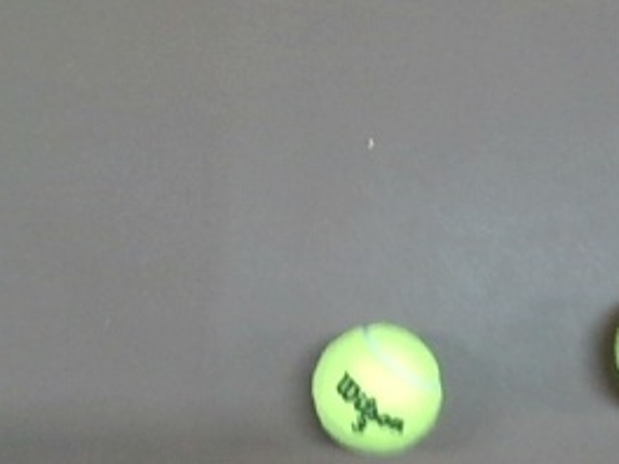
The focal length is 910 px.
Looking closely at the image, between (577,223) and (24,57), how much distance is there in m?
0.320

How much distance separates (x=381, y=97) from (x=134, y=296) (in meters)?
0.176

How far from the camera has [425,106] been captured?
0.519m

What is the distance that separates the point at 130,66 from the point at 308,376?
0.647 ft

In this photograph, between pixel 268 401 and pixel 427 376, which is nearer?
pixel 427 376

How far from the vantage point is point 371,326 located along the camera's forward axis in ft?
1.533

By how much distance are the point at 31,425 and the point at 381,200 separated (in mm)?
229

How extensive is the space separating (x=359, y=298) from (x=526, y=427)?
119mm

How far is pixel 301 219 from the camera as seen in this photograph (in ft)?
1.693

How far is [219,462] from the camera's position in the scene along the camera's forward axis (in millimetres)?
502

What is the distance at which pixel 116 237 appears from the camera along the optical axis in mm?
521

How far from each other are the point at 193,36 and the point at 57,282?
6.12 inches

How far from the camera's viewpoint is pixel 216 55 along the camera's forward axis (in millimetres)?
530

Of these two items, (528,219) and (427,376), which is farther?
(528,219)

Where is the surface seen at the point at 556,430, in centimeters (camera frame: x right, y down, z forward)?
(13.9, 11.1, 49.2)

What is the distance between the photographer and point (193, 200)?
521mm

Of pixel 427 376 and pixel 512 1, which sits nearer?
pixel 427 376

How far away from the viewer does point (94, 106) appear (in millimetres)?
531

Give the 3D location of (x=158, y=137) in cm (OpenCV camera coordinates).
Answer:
(-8.2, -5.1, 52.7)

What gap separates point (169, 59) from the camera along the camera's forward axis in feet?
1.744

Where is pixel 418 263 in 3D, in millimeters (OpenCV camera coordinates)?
(62, 18, 509)
